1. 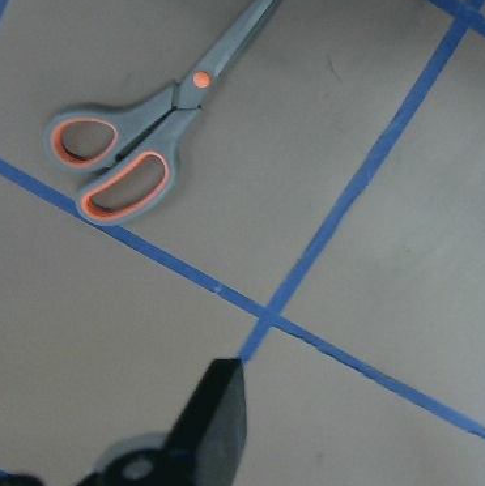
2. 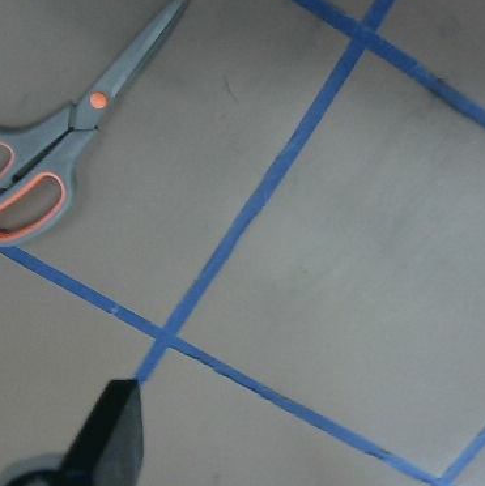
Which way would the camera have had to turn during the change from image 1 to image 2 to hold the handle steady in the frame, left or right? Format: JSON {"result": "left"}
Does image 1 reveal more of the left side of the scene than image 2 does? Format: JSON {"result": "yes"}
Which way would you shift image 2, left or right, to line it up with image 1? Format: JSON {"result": "right"}
